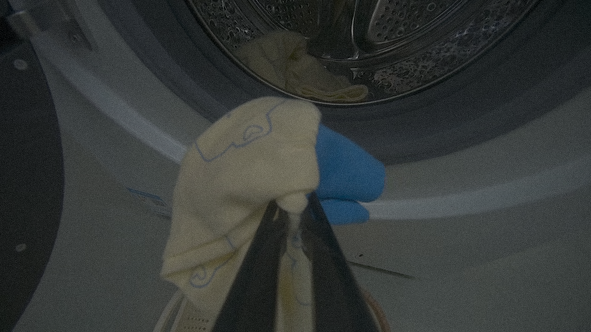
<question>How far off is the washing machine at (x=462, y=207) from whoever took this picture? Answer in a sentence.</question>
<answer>It's roughly 23.1cm from the lens.</answer>
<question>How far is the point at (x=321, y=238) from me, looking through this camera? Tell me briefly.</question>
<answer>Depth: 7.6cm.</answer>
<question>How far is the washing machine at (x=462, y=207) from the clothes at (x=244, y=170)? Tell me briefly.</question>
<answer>Around 24.3cm, point to point.</answer>
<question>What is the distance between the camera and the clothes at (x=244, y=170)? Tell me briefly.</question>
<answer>Close to 9.5cm.</answer>
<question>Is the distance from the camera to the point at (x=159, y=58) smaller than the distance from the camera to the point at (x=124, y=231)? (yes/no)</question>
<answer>Yes.</answer>
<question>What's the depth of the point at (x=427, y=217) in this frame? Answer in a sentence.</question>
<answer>It's roughly 25.1cm from the lens.</answer>
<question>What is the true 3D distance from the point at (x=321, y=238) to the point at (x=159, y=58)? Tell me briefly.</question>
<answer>17.6cm</answer>
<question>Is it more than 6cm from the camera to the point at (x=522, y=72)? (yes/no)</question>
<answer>Yes.</answer>
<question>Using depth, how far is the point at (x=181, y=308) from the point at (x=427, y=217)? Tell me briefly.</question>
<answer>~33.3cm</answer>
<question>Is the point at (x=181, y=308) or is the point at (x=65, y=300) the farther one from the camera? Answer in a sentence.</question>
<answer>The point at (x=65, y=300) is the farther one.</answer>
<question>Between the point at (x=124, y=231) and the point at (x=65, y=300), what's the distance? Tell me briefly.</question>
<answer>About 14.7cm, straight-line.</answer>
